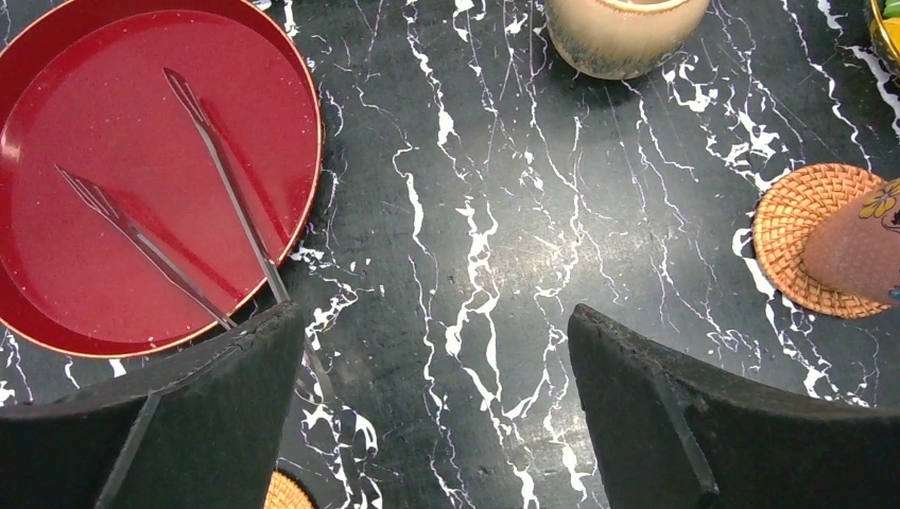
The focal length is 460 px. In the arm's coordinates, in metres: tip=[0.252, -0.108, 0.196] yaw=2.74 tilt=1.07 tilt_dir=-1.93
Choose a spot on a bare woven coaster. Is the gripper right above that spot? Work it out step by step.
Bare woven coaster: pixel (819, 186)
Going straight down, the gripper lands at: (457, 331)
Offset right in the image ≈ 0.254 m
Offset up in the image ≈ 0.099 m
Image right, in the arm's axes = (cos(yaw), sin(yaw)) = (cos(2.74), sin(2.74)) = (-0.920, 0.391)
Image up, in the arm's axes = (-sin(yaw), cos(yaw)) = (-0.391, -0.920)
Move = offset right × image right + offset up × image up = 0.254 × (-0.920, 0.391) + 0.099 × (-0.391, -0.920) = (-0.272, 0.008) m
Goal = tip + move = (0.252, -0.108) + (-0.272, 0.008) = (-0.020, -0.100) m
Length of the move = √((-0.272)² + 0.008²) = 0.272 m
Lined up (within 0.02 m)? 0.272 ≥ 0.02, so no
